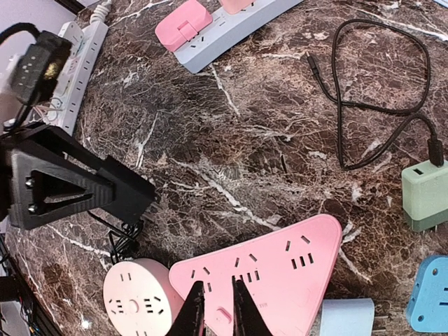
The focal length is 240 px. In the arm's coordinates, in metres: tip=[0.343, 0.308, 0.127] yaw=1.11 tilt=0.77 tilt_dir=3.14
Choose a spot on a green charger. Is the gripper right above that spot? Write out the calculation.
Green charger: pixel (426, 194)
Where the gripper would land: (263, 261)
Gap right in the image: about 0.124 m
Gap up in the image: about 0.038 m
Image right, in the arm's axes = (cos(yaw), sin(yaw)) = (cos(1.11), sin(1.11)) = (0.445, 0.896)
Image up, in the arm's axes = (-sin(yaw), cos(yaw)) = (-0.896, 0.445)
Move = gap right * image right + gap up * image up = 0.124 * (0.445, 0.896) + 0.038 * (-0.896, 0.445) = (0.021, 0.128) m
Target = tip + move = (0.343, 0.308) + (0.021, 0.128) = (0.364, 0.436) m
Length of the move = sqrt(0.021^2 + 0.128^2) = 0.130 m
Lined up (within 0.02 m)? 0.130 >= 0.02, so no
